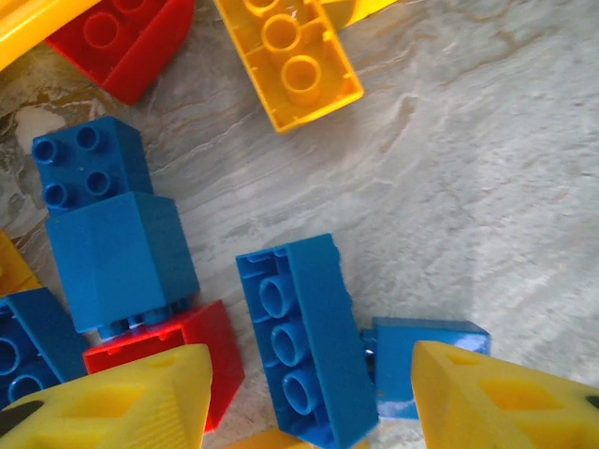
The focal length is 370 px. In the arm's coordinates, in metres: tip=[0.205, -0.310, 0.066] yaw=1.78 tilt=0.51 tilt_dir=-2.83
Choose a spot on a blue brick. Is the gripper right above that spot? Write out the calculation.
Blue brick: pixel (298, 298)
Spot straight below the gripper: (312, 347)
Error right in the image ≈ -0.004 m
Error up in the image ≈ 0.013 m
Image right, in the arm's axes = (cos(yaw), sin(yaw)) = (cos(1.78), sin(1.78)) = (-0.208, 0.978)
Image up, in the arm's axes = (-sin(yaw), cos(yaw)) = (-0.978, -0.208)
Move = error right × image right + error up × image up = -0.004 × (-0.208, 0.978) + 0.013 × (-0.978, -0.208) = (-0.012, -0.007) m
Goal = tip + move = (0.205, -0.310) + (-0.012, -0.007) = (0.193, -0.317) m
Distance to move = √((-0.012)² + (-0.007)²) = 0.014 m
Lined up (within 0.02 m)? 0.014 < 0.02, so yes
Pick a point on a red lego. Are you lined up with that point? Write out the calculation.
Red lego: pixel (122, 41)
Spot straight below the gripper: (312, 347)
Error right in the image ≈ -0.067 m
Error up in the image ≈ 0.102 m
Image right, in the arm's axes = (cos(yaw), sin(yaw)) = (cos(1.78), sin(1.78)) = (-0.208, 0.978)
Image up, in the arm's axes = (-sin(yaw), cos(yaw)) = (-0.978, -0.208)
Move = error right × image right + error up × image up = -0.067 × (-0.208, 0.978) + 0.102 × (-0.978, -0.208) = (-0.086, -0.087) m
Goal = tip + move = (0.205, -0.310) + (-0.086, -0.087) = (0.119, -0.397) m
Distance to move = √((-0.086)² + (-0.087)²) = 0.122 m
Lined up (within 0.02 m)? 0.122 ≥ 0.02, so no
